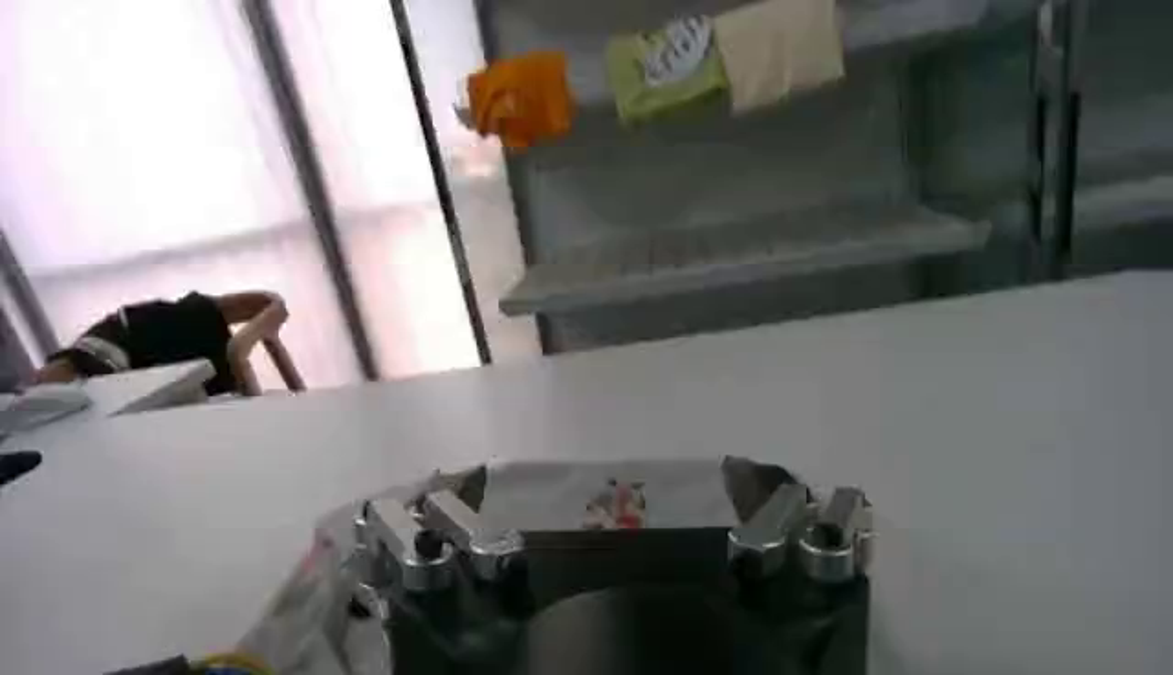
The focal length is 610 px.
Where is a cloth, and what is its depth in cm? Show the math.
Pixel: (779, 43)
Opposite edges: (725, 63), (839, 37)
Size in the image = sqrt((839 - 725)^2 + (63 - 37)^2) = 117 px
Real size: about 18.8 cm
Depth = focal length * real size / size in the image = 610 * 18.8 / 117 = 98.0 cm
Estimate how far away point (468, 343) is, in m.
1.93
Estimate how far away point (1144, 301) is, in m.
0.50
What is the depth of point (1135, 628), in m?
0.23
